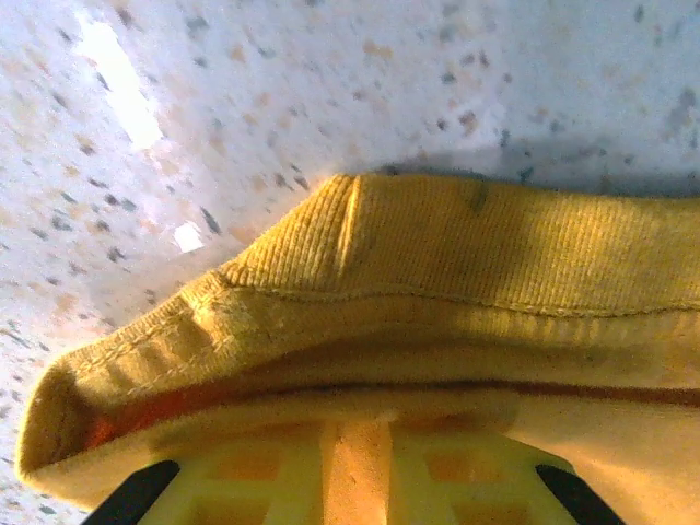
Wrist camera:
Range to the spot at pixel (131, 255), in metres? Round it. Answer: Somewhere near 0.07 metres.
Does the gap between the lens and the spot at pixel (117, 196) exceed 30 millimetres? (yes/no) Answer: Yes
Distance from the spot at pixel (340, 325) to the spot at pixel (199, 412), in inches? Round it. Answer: Just about 1 inch.
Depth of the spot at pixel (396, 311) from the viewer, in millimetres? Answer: Somewhere near 66 millimetres.
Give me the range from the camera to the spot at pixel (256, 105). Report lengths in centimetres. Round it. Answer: Approximately 6 centimetres.
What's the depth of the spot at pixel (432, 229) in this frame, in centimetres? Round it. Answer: Depth: 6 centimetres.
